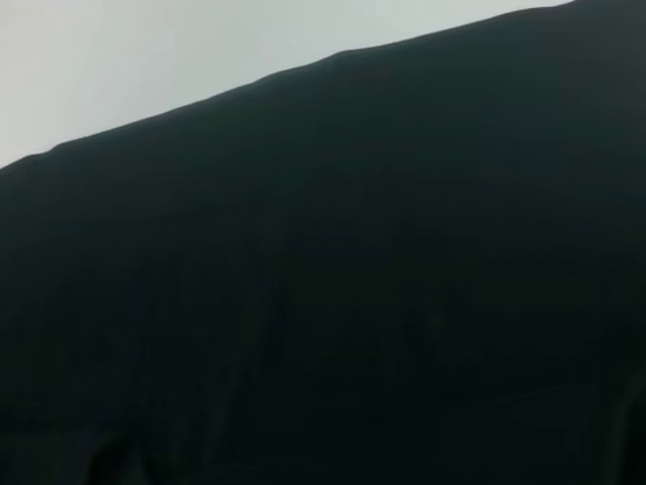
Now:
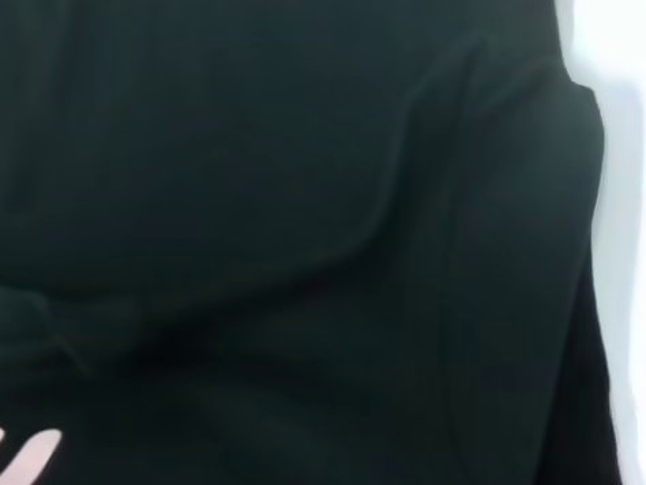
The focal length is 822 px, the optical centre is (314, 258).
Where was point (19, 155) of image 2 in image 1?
[241, 412]
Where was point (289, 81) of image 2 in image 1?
[504, 357]
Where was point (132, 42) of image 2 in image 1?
[344, 305]
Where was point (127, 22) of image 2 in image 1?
[337, 285]
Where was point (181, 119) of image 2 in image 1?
[397, 387]
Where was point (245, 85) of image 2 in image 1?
[460, 357]
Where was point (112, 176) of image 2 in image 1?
[332, 442]
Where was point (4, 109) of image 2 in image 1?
[225, 363]
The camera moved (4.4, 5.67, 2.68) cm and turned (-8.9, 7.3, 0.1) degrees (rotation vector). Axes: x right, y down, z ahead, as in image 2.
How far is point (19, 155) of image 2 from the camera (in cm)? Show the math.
In image 1: (241, 412)
Lens distortion: small
With the camera's turn undone = (241, 412) rotated by (8.9, -7.3, -0.1) degrees = (136, 284)
Parallax in y = 284 - 155 = 129 px
Pixels from centre = 284 - 258 = 26 px
Depth = (focal length * move down - pixels from centre * move ahead) / parallax = (822 * 5.67 - 26 * 2.68) / 129 = (4660.74 - 69.68) / 129 = 4591.06 / 129 = 35.6 cm
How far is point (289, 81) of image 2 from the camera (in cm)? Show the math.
In image 1: (504, 357)
Lens distortion: small
With the camera's turn undone = (504, 357) rotated by (8.9, -7.3, -0.1) degrees = (395, 228)
Parallax in y = 228 - 81 = 147 px
Pixels from centre = 228 - 258 = -30 px
Depth = (focal length * move down - pixels from centre * move ahead) / parallax = (822 * 5.67 - (-30) * 2.68) / 147 = (4660.74 - (-80.4)) / 147 = 4741.14 / 147 = 32.3 cm
